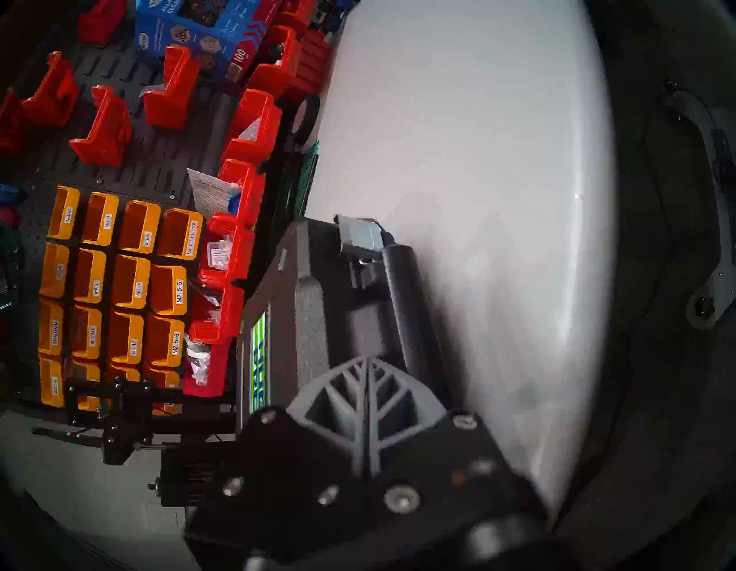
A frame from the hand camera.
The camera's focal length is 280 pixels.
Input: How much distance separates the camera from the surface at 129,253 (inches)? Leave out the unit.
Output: 17.8
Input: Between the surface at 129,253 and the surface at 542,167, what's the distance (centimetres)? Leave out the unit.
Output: 61.9
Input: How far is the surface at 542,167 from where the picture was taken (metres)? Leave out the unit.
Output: 0.166
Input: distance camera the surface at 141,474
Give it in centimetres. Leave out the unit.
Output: 60.1
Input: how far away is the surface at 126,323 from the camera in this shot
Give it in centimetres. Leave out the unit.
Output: 45.3
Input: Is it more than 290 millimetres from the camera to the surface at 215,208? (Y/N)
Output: Y
